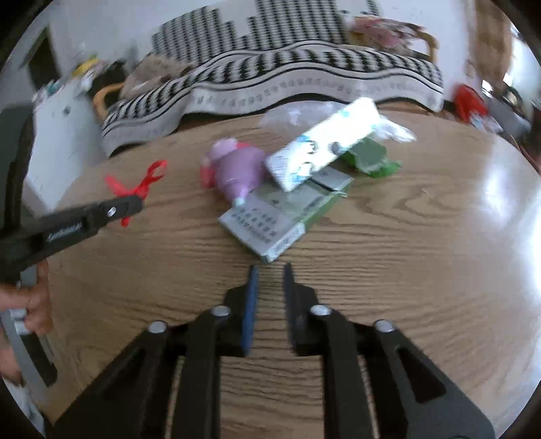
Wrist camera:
Query: Range to pixel (x=292, y=78)?
a) 6.441 m
b) 1.337 m
c) 2.934 m
d) 0.609 m
Result: d
Query: depth check: pixel (x=369, y=82) vs pixel (x=163, y=236), which is farther
a) pixel (x=369, y=82)
b) pixel (x=163, y=236)
Result: a
Query: what depth is pixel (x=425, y=319) at
a) 0.058 m
b) 0.094 m
Result: b
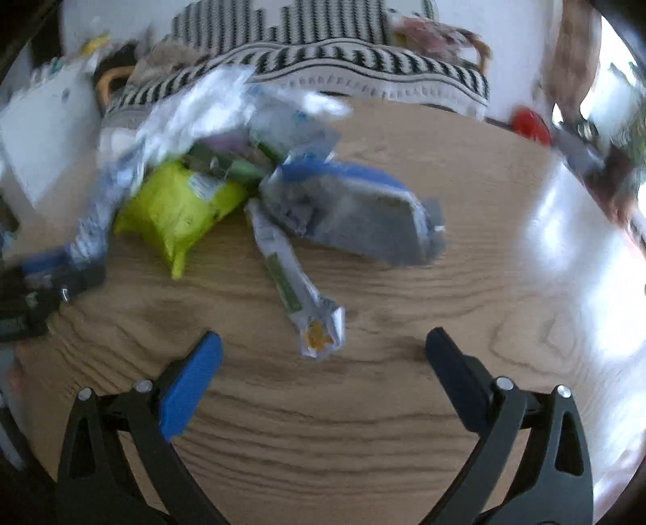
Query: Range to pixel (x=286, y=74)?
a) 0.104 m
b) 0.639 m
c) 0.349 m
d) 0.190 m
Result: b
Query: depth check: pixel (x=137, y=193) vs pixel (x=196, y=250), which is farther
a) pixel (x=196, y=250)
b) pixel (x=137, y=193)
Result: a
Query: what depth is pixel (x=424, y=271) at
a) 0.074 m
b) 0.163 m
Result: b
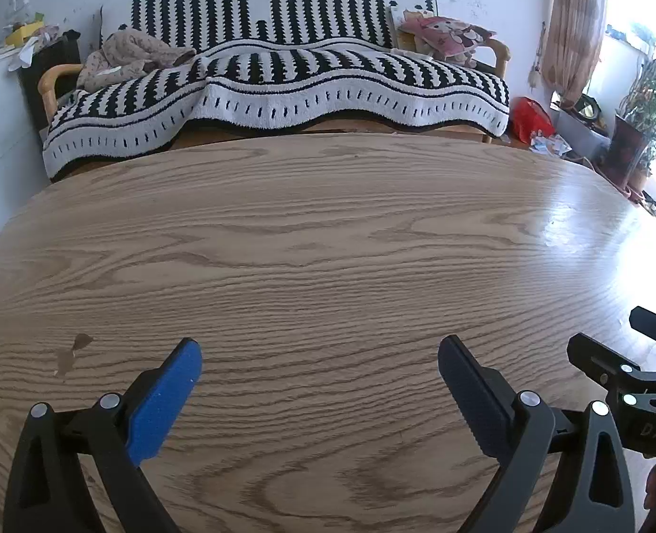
Query: Range to pixel (x=435, y=188)?
a) 0.141 m
b) 0.587 m
c) 0.069 m
d) 0.287 m
Result: d
Query: depth check: pixel (x=327, y=261) vs pixel (x=517, y=117), which is farther
a) pixel (x=517, y=117)
b) pixel (x=327, y=261)
Result: a
Query: what depth is pixel (x=336, y=496) at
a) 0.055 m
b) 0.212 m
c) 0.028 m
d) 0.108 m
Result: d
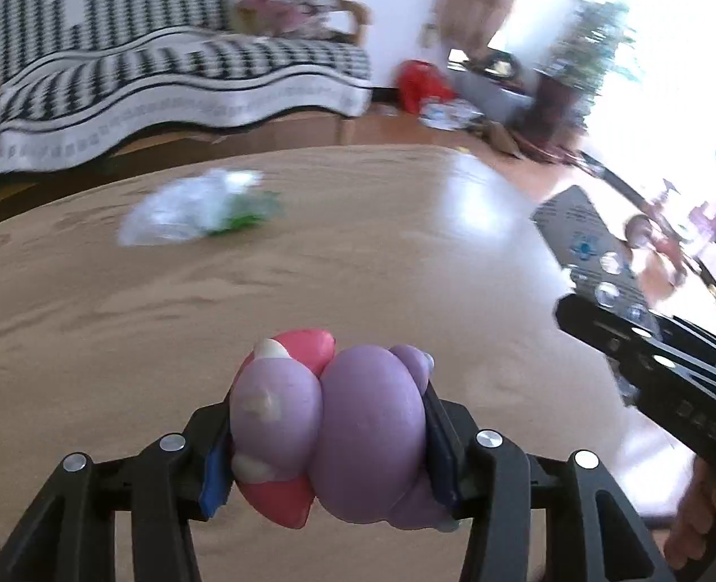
Query: Range to pixel (x=488, y=484)?
a) 0.015 m
b) 0.031 m
c) 0.065 m
Result: c
Query: depth check: pixel (x=88, y=102) vs pixel (x=289, y=166), which is farther
a) pixel (x=289, y=166)
b) pixel (x=88, y=102)
Result: b
Query: what depth is pixel (x=524, y=214) at
a) 1.375 m
b) 0.489 m
c) 0.691 m
d) 0.975 m
Result: b
